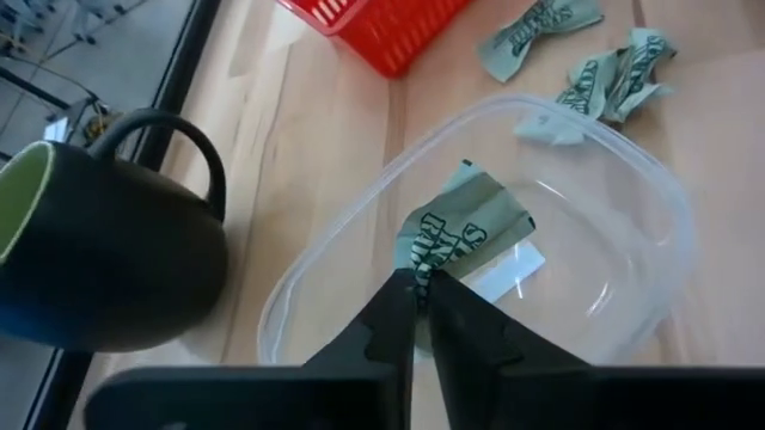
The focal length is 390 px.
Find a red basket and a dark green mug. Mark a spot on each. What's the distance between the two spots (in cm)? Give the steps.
Red basket: pixel (389, 29), depth: about 21.0 cm
Dark green mug: pixel (115, 256), depth: about 17.6 cm
Offset across the image: about 17.4 cm
Depth offset = 21.0 - 17.6 = 3.4 cm
Distance = sqrt(offset across the image^2 + depth offset^2) = sqrt(17.4^2 + 3.4^2) = 17.7 cm
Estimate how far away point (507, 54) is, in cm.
19.9
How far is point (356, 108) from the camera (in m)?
0.25
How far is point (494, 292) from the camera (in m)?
0.16
